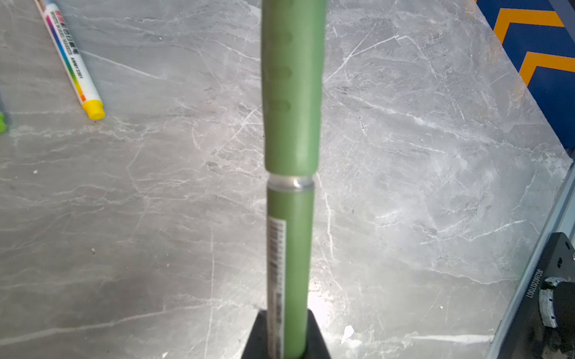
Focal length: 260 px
please estimate depth for the spot at pixel (150, 197)
Use a full sentence.

From the viewpoint of this photo, the spot at pixel (150, 197) is 16.3 cm away.

The capped green pen located at (290, 239) and the desk located at (424, 198): which of them is farther from the lens? Use a full sentence.

Of the capped green pen located at (290, 239) and the desk located at (424, 198), the more distant from the viewpoint is the desk.

I want to know how far the spot at pixel (379, 210) is from the camera. Use a full sentence.

Judging by eye, the spot at pixel (379, 210) is 23.2 cm from the camera.

Tell me the distance from the viewpoint to the yellow-ended pen located at (63, 44). Use a full sentence.

The depth of the yellow-ended pen located at (63, 44) is 15.6 cm.

Between the spot at pixel (53, 262) and the spot at pixel (436, 356), which is at greater depth? Use a full sentence.

Given the spot at pixel (53, 262) and the spot at pixel (436, 356), the farther one from the lens is the spot at pixel (436, 356).

At what distance from the camera does the spot at pixel (431, 164) appear? Tell me briefly.

The depth of the spot at pixel (431, 164) is 27.4 cm.

What's the depth to the spot at pixel (26, 186)? Use a full sentence.

Looking through the camera, the spot at pixel (26, 186) is about 14.0 cm away.

